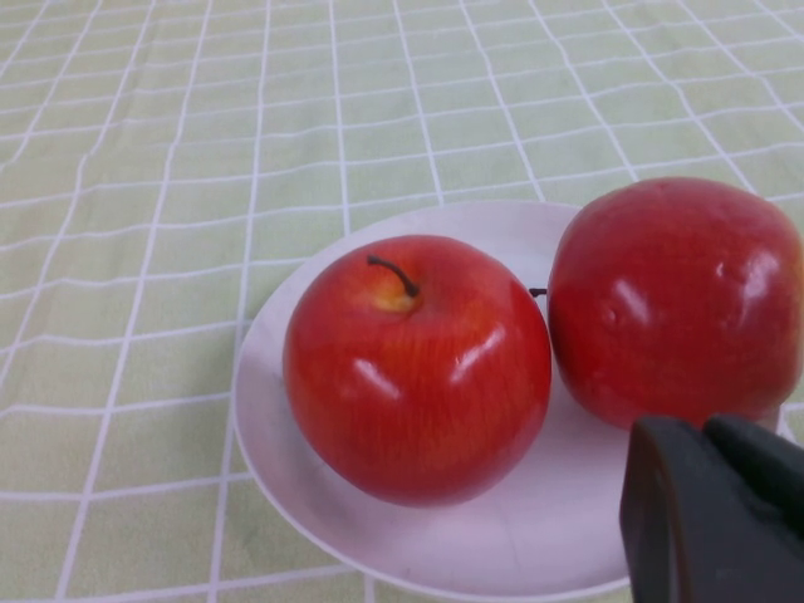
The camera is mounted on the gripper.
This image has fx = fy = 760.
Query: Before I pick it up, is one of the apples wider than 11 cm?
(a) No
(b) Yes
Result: a
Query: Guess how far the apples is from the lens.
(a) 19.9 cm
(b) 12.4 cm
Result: a
